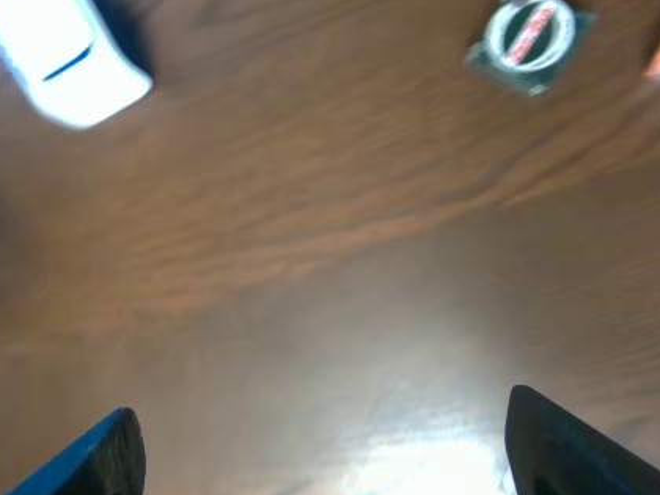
(1) As seen in the photo, which lies farther from the camera: pixel (x=439, y=51) or pixel (x=101, y=395)? Reply in plain English.
Solution: Of the pair pixel (x=439, y=51) and pixel (x=101, y=395), the one farther out is pixel (x=101, y=395).
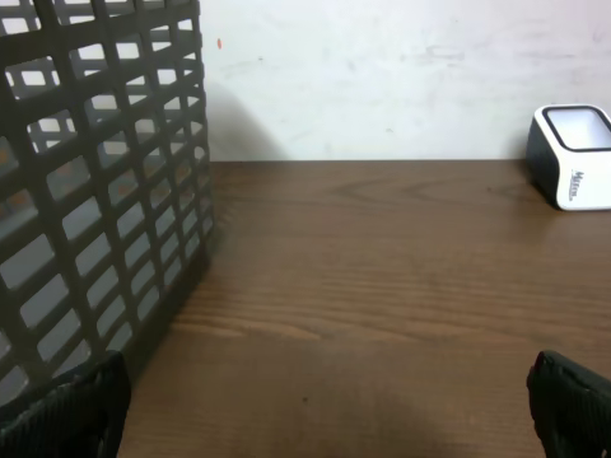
(2) As seen in the photo, which lies farther from the camera: pixel (x=600, y=218) or pixel (x=477, y=335)? Reply in plain English.
Solution: Of the pair pixel (x=600, y=218) and pixel (x=477, y=335), the one farther out is pixel (x=600, y=218).
